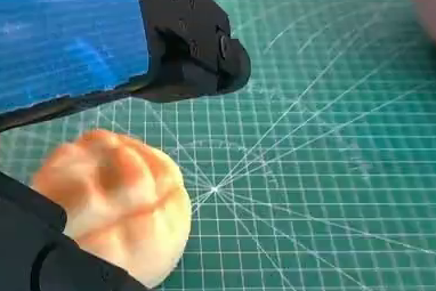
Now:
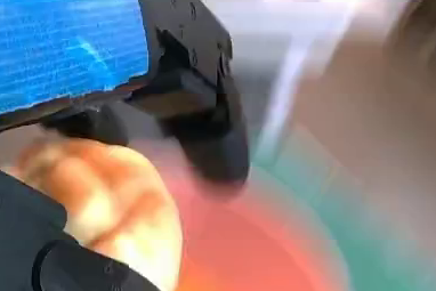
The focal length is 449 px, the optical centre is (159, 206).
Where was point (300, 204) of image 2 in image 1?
out of view
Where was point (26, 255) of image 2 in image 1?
on the gripper
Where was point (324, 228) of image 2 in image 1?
out of view
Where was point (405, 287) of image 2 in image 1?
out of view
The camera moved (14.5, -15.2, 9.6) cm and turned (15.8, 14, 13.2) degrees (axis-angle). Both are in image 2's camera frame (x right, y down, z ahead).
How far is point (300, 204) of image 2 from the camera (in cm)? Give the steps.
Match in image 1: out of view, so can't triangulate
Depth by eye ≈ 41.2 cm
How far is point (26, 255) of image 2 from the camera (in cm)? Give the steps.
Match in image 1: it moves with the camera, so can't triangulate
Depth by eye ≈ 8.9 cm
